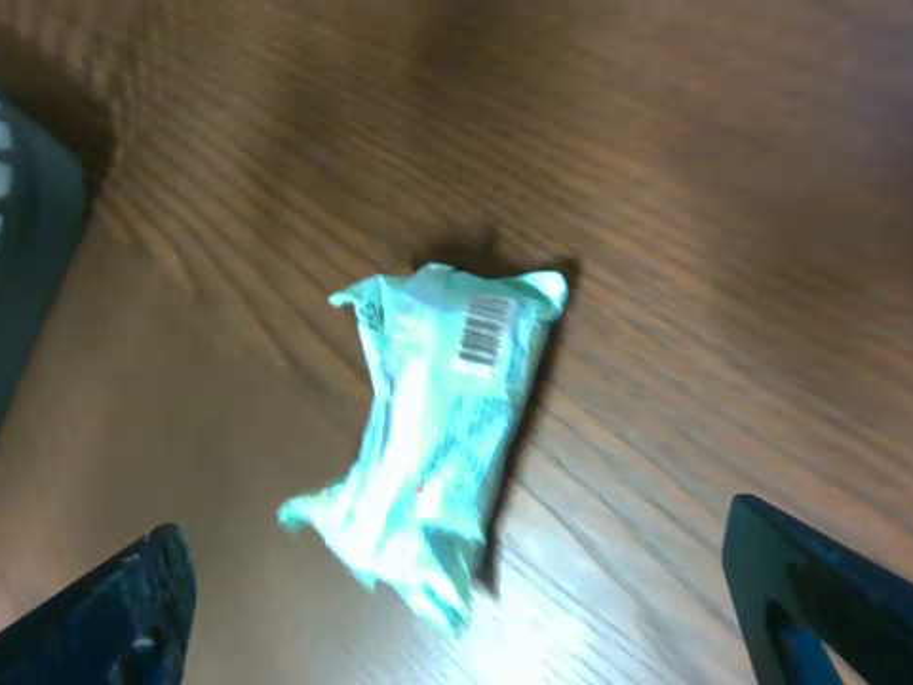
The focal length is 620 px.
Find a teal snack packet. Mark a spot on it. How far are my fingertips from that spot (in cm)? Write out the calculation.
Where the fingertips would meet: pixel (440, 566), depth ≈ 9.5 cm
Teal snack packet: pixel (453, 326), depth ≈ 19.8 cm
Ahead = object depth − fingertip depth = 19.8 − 9.5 = 10.3 cm
Right of the fingertips ≈ 0.4 cm
Down from the fingertips ≈ -3.9 cm
Distance = √(ahead² + right² + down²) = √(10.3² + 0.4² + (-3.9)²) = 11.0 cm
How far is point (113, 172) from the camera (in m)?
0.346
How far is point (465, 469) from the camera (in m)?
0.201
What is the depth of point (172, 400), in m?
0.309
